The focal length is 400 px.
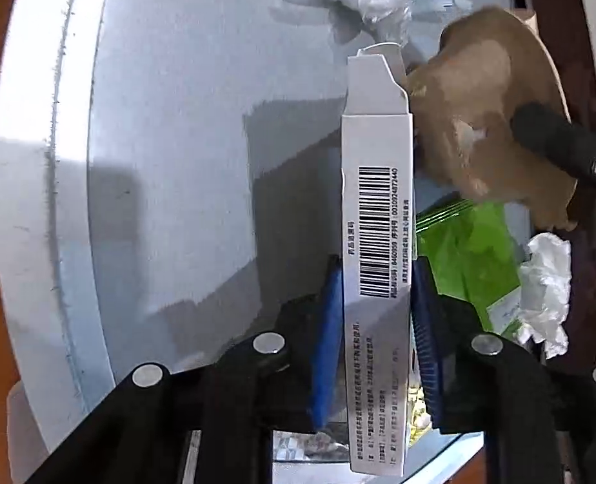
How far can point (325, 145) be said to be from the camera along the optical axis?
16.8cm

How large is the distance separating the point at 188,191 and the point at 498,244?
0.644 ft

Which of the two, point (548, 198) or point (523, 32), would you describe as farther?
point (548, 198)

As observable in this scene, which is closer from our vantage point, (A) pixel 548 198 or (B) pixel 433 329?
(B) pixel 433 329

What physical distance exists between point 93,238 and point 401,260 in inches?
3.70

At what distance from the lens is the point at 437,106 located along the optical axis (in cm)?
14.5

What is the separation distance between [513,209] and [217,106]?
0.255m

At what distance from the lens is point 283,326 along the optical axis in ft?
0.311

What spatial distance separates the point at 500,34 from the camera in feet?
0.406

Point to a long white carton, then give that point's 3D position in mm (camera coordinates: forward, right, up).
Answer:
(377, 169), at (98, 20, 19)

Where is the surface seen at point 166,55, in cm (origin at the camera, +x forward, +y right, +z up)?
(12.2, -4.8, 6.2)

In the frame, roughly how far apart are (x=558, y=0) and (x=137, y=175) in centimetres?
35.9

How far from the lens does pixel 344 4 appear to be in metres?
0.163

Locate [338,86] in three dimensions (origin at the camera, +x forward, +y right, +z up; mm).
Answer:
(169, 17, 71)

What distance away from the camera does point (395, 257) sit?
102mm

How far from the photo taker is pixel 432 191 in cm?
21.3

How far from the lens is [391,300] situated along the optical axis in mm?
105

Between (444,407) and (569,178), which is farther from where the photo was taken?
(569,178)
